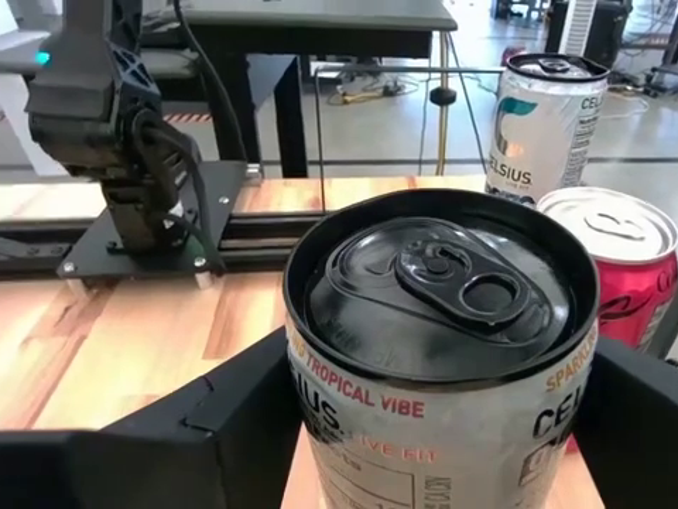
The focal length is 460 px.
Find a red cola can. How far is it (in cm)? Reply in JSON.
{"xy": [627, 233], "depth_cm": 17.9}
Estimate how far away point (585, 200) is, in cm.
19.9
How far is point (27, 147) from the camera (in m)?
2.231
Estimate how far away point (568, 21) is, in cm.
332.3
